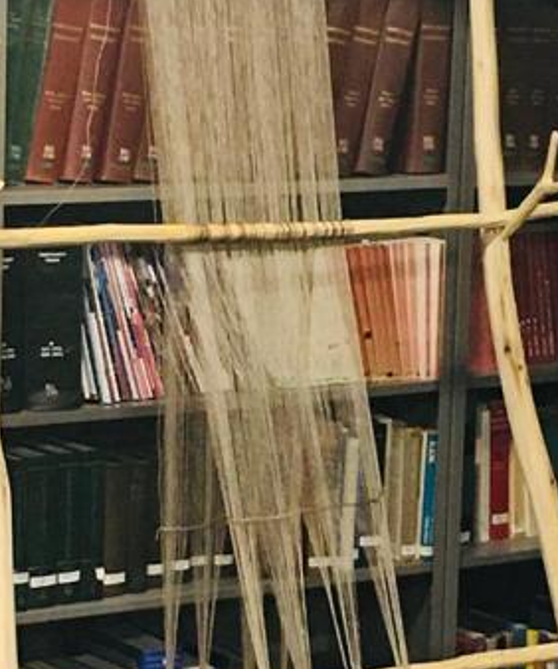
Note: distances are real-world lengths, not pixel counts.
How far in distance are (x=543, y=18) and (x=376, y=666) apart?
44.4 inches

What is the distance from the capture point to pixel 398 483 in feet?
12.9

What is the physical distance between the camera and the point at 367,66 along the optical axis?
3744 millimetres

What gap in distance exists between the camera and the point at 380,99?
375 cm

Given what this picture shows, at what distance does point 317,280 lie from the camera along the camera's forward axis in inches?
133

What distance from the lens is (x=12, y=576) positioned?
335 centimetres

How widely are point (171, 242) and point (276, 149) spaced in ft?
0.72

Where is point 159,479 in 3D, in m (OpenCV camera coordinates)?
(-0.18, 0.22, 3.56)

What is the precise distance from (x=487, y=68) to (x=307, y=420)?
662 millimetres

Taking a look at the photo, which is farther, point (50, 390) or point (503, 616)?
point (503, 616)

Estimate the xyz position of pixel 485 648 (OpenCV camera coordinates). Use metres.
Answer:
(0.35, 0.54, 4.03)

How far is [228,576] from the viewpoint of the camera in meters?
3.65

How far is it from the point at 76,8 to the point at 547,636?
1405 millimetres

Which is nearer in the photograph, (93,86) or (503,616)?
(93,86)

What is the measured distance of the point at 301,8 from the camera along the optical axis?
3373 mm

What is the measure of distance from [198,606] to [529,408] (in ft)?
2.00

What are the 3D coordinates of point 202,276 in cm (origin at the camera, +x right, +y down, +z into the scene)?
(-11, -8, 330)

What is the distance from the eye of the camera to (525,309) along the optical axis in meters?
4.02

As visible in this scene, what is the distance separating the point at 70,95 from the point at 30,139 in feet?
0.29

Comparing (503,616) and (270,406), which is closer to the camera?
(270,406)

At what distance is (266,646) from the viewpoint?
3.33 m
